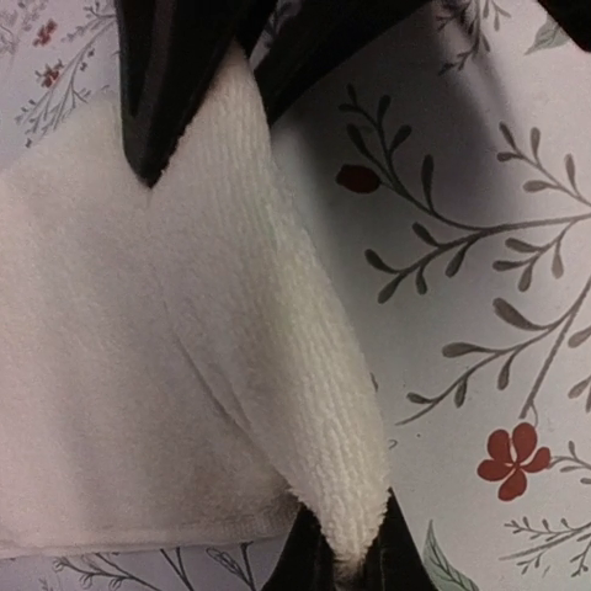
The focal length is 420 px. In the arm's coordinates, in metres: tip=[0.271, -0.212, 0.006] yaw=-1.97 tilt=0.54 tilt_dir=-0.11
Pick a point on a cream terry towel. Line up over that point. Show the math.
Cream terry towel: at (164, 376)
Going straight down, the gripper lands at: (349, 501)
Gap right in the picture ≈ -0.055 m
Gap up in the picture ≈ 0.029 m
Picture right, in the arm's axes = (cos(yaw), sin(yaw)) = (cos(-1.97), sin(-1.97)) = (-0.389, -0.921)
Picture up, in the arm's axes = (-sin(yaw), cos(yaw)) = (0.921, -0.389)
Move = gap right × picture right + gap up × picture up = -0.055 × (-0.389, -0.921) + 0.029 × (0.921, -0.389) = (0.048, 0.039) m
Target = tip + move = (0.271, -0.212) + (0.048, 0.039) = (0.319, -0.173) m
Length of the move = √(0.048² + 0.039²) = 0.062 m
Lined up before the move (within 0.02 m)? 0.062 ≥ 0.02, so no
